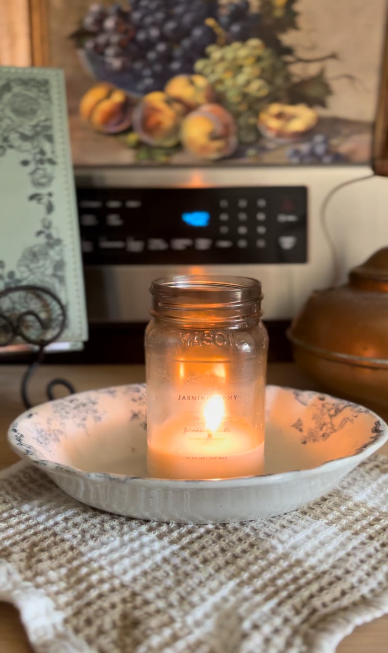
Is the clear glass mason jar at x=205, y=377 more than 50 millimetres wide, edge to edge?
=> yes
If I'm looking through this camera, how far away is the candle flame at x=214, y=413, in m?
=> 0.600
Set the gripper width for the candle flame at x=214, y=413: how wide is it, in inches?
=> 0.5
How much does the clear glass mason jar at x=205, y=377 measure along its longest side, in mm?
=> 137
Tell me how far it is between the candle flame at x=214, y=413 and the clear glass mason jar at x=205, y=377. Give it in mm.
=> 25
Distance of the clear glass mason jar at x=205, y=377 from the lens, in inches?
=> 23.8
